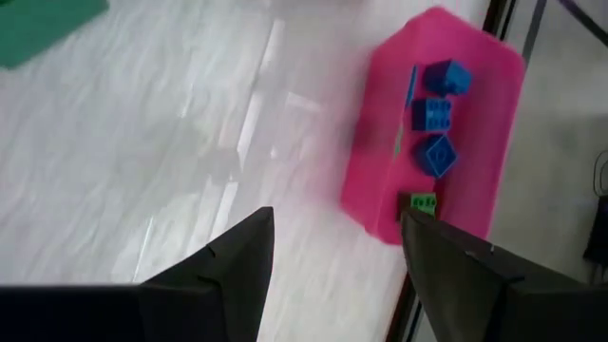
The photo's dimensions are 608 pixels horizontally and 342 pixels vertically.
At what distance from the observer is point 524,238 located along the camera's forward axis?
1.799m

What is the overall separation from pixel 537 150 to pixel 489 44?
6.323 ft

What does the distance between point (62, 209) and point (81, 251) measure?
1.25 inches

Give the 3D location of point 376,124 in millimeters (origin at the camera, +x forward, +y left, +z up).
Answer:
(256, -61, 38)

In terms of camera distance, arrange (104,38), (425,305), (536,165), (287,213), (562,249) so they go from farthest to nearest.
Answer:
(562,249)
(536,165)
(287,213)
(104,38)
(425,305)

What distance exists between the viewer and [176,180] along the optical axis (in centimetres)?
23.4

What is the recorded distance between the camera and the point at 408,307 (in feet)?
1.075

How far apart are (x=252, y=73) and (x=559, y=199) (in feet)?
7.686

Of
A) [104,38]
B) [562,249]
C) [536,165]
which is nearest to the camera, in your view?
[104,38]

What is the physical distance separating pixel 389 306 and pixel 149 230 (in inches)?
9.95

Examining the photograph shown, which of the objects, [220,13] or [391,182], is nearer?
[220,13]

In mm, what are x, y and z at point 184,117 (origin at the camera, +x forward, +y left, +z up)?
(232, 89, 40)

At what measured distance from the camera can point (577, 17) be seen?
5.872 feet

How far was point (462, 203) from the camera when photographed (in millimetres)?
301

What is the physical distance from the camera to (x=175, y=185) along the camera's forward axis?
9.20 inches

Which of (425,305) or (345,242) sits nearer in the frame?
(425,305)

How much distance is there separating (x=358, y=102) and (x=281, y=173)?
0.329 feet

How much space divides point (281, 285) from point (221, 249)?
222 mm

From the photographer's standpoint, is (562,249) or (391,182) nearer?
(391,182)

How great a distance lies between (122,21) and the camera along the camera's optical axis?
0.209 metres

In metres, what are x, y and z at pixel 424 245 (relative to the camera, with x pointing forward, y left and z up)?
(0.086, -0.034, -0.021)

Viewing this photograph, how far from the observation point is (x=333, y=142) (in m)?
0.284

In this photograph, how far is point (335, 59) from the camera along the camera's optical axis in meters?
0.276
